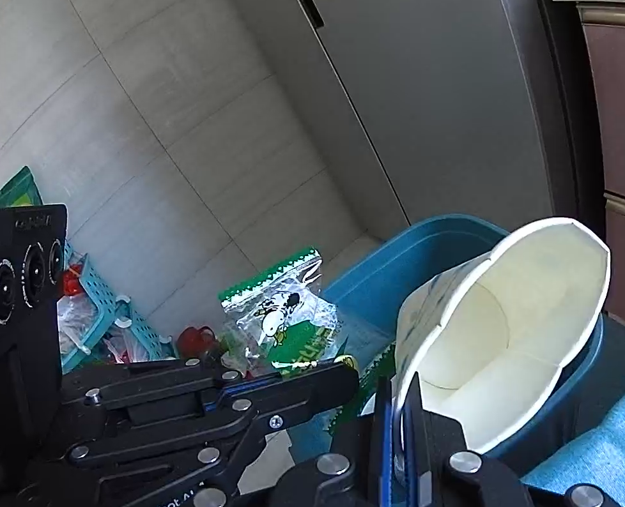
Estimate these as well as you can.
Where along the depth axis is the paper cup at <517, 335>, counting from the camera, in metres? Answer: The paper cup at <517, 335> sits about 0.138 m away.
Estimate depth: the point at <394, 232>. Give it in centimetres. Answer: About 125.2 cm.
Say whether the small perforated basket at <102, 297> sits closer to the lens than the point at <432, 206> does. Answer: no
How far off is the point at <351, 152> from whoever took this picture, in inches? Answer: It's 43.7 in away.
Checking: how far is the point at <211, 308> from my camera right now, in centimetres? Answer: Estimated at 143.0 cm.
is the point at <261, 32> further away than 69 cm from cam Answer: yes
